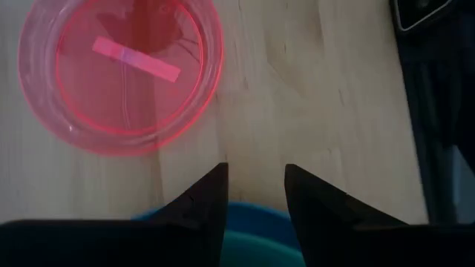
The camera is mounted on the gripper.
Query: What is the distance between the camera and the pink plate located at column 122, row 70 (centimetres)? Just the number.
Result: 19.2
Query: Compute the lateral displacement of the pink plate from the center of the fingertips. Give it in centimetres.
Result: left: 10.4
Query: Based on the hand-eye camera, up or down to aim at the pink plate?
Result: up
